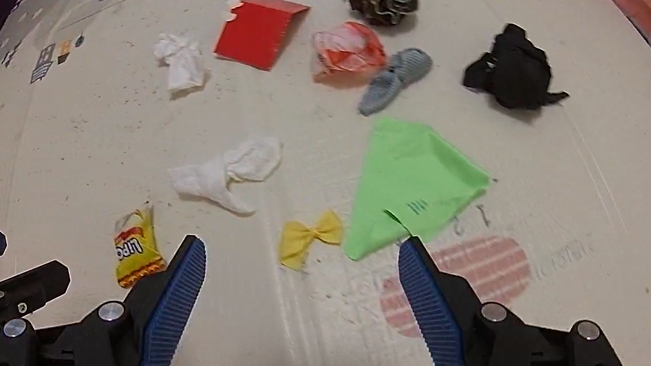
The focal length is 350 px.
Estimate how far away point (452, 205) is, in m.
0.337
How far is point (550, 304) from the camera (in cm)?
27.5
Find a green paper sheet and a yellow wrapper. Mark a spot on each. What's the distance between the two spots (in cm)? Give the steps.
Green paper sheet: pixel (409, 186), depth ≈ 36.0 cm
Yellow wrapper: pixel (310, 235), depth ≈ 34.2 cm
Offset in the image plane ≈ 11.5 cm
Depth offset = 36.0 − 34.2 = 1.8 cm
Distance = √(offset in the image plane² + depth offset²) = √(11.5² + 1.8²) = 11.6 cm
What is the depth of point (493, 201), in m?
0.342
